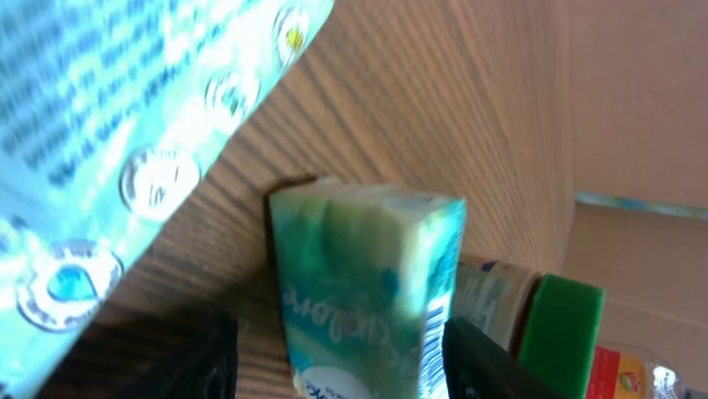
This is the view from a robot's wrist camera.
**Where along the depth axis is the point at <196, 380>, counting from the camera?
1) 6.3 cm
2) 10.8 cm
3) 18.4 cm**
1

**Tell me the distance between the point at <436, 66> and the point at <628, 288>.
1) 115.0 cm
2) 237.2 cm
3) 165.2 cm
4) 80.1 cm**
4

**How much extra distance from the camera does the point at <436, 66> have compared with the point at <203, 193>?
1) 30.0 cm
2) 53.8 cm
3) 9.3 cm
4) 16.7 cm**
3

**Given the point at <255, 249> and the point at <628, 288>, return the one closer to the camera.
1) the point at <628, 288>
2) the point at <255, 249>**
2

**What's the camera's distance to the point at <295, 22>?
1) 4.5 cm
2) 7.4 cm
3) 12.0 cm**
2

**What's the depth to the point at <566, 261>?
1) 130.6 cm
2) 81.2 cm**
2

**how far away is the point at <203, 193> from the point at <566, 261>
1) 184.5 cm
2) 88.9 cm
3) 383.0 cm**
2

